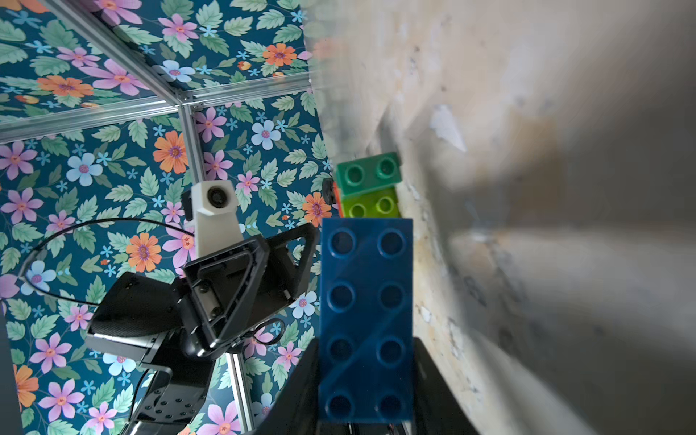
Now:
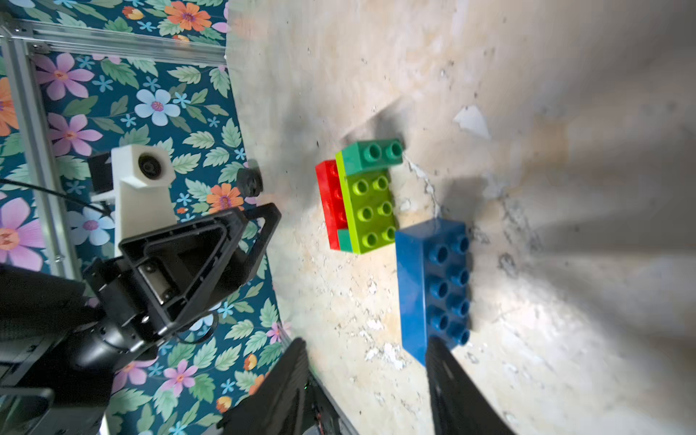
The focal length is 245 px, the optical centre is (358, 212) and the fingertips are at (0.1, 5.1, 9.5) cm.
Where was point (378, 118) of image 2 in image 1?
[380, 128]
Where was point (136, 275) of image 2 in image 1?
[193, 294]
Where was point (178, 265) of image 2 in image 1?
[226, 285]
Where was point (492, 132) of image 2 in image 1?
[466, 141]
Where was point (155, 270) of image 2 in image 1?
[208, 290]
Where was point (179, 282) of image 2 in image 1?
[223, 302]
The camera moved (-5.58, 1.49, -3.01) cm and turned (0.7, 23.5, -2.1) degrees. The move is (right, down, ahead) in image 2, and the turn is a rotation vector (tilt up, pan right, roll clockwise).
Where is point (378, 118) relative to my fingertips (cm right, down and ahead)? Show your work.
In image 1: (380, 128)
Lens distortion: small
Corrected for the turn = (380, 128) rotated by (-0.7, -23.5, 2.1) degrees = (280, 127)
Disparity in x = 280 - 378 = -98 px
Pixels from centre = 280 - 358 = -78 px
Depth = (focal length * move right - pixels from centre * move ahead) / disparity = (245 * (-5.58) - (-78) * (-3.01)) / (-98) = (-1367.1 - 234.78) / (-98) = -1601.88 / (-98) = 16.3 cm
Right of the camera ~ 1.3 cm
Down from the camera ~ -5.8 cm
Offset = (right, down, depth) - fingertips = (1.3, -5.8, 16.3) - (0.1, 5.1, 9.5) = (1.2, -10.9, 6.8) cm
Between the fingers? no
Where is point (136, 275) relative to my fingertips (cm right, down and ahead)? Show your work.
In image 1: (193, 294)
Lens distortion: small
Corrected for the turn = (193, 294) rotated by (-0.7, -23.5, 2.1) degrees = (-34, 332)
Disparity in x = -34 - 136 = -170 px
Pixels from centre = -34 - 358 = -392 px
Depth = (focal length * move right - pixels from centre * move ahead) / disparity = (245 * (-5.58) - (-392) * (-3.01)) / (-170) = (-1367.1 - 1179.92) / (-170) = -2547.02 / (-170) = 15.0 cm
Right of the camera ~ -13.7 cm
Down from the camera ~ 3.6 cm
Offset = (right, down, depth) - fingertips = (-13.7, 3.6, 15.0) - (0.1, 5.1, 9.5) = (-13.8, -1.5, 5.5) cm
Between the fingers? no
